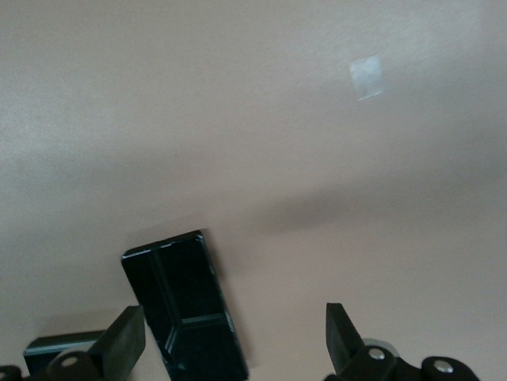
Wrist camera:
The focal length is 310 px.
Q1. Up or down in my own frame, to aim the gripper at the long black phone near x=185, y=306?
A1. down

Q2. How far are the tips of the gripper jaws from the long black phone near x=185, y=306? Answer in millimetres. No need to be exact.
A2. 123

